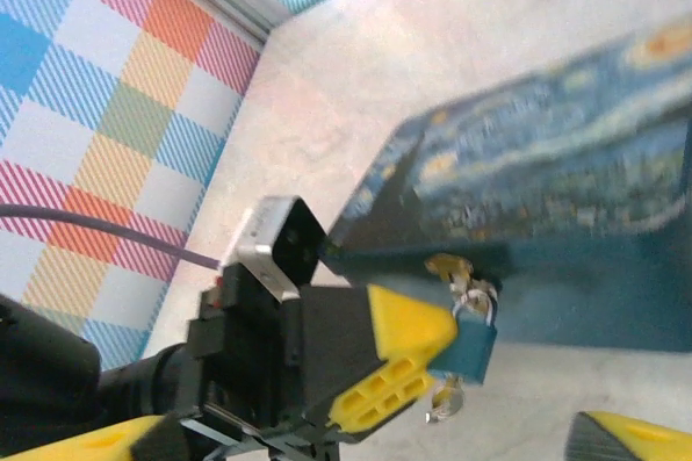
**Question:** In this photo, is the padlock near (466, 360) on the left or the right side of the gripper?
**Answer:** right

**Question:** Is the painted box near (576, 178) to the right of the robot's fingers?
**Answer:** yes

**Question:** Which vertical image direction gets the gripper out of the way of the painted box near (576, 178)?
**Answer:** down

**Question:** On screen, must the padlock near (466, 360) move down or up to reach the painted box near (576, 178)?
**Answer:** up

